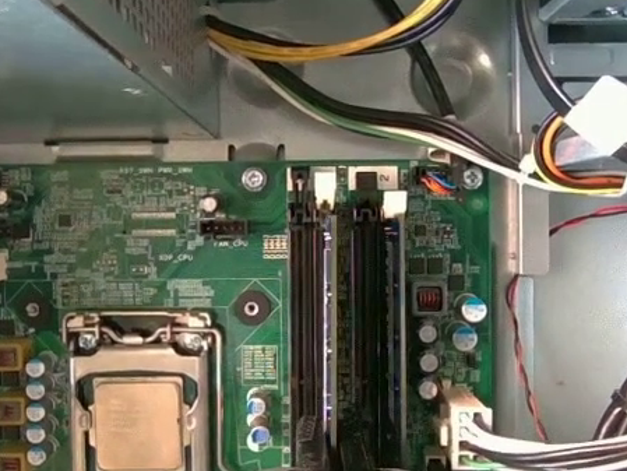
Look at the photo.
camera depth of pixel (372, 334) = 6.9 inches
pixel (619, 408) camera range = 5.8 inches
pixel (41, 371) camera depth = 7.1 inches
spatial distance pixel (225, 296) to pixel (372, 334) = 2.0 inches
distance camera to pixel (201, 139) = 7.6 inches
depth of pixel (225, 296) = 7.4 inches
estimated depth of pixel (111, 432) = 7.2 inches
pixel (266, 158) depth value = 7.7 inches
